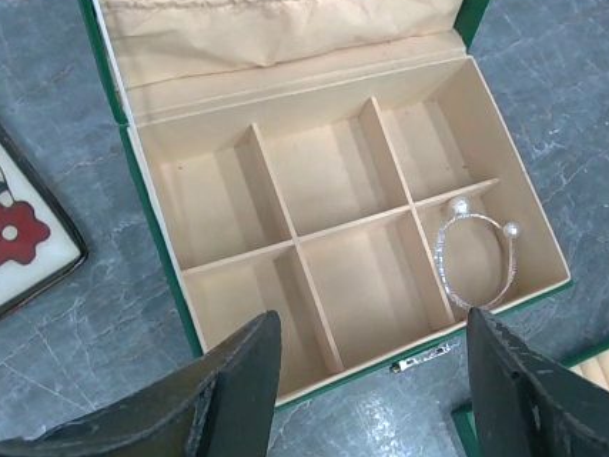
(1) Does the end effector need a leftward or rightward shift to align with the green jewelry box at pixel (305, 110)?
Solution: left
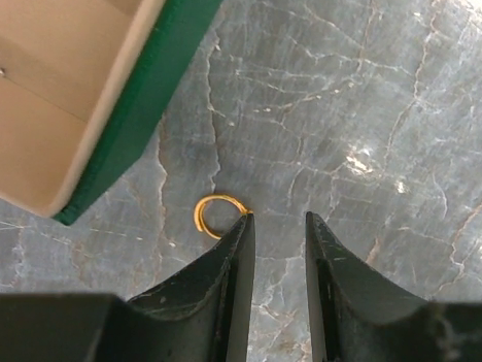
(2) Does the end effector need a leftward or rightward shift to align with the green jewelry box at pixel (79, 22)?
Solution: left
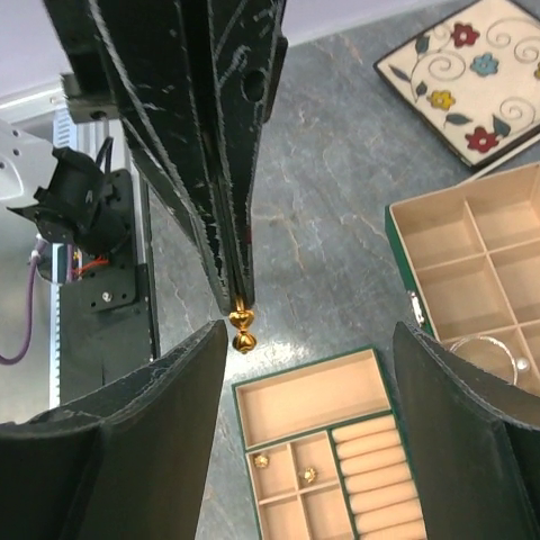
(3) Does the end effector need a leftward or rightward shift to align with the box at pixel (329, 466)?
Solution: right
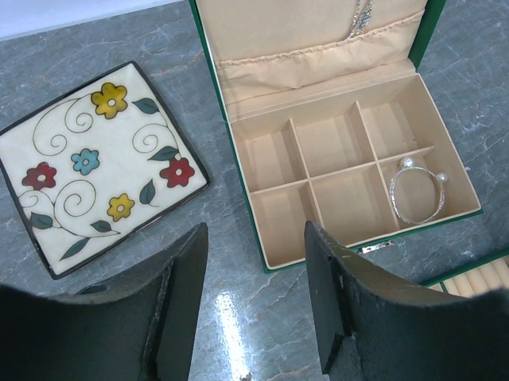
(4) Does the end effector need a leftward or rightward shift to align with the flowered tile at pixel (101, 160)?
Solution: left
